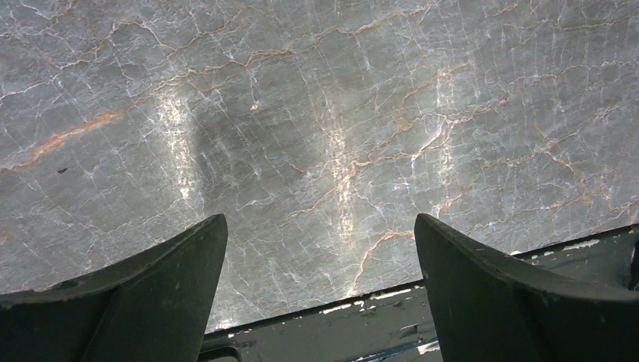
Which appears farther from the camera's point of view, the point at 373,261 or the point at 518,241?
the point at 518,241

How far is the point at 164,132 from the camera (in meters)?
0.201

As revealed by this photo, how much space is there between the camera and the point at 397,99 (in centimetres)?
23.3

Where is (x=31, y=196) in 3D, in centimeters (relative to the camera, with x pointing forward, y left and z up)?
(19.2, 17.5, -0.9)

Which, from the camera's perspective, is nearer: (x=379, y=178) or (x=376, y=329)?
(x=379, y=178)

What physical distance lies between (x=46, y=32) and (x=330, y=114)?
165 mm

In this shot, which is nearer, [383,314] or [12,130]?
[12,130]

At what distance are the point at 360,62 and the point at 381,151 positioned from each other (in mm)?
64

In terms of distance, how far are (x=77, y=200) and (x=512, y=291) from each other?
23.2 cm

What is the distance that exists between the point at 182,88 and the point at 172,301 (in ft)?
0.469

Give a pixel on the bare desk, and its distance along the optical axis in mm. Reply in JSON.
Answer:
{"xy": [316, 113], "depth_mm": 222}

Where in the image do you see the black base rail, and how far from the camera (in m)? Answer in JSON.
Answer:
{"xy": [362, 324], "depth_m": 0.277}

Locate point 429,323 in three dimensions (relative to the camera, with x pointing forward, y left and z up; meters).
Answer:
(0.296, -0.096, -0.129)

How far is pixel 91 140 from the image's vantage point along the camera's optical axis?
0.192 meters

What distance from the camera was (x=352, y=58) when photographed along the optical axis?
0.218 meters

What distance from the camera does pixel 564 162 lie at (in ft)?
0.944

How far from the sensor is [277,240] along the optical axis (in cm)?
23.8

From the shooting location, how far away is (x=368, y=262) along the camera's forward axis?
263 mm

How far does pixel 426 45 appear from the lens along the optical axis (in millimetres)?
228
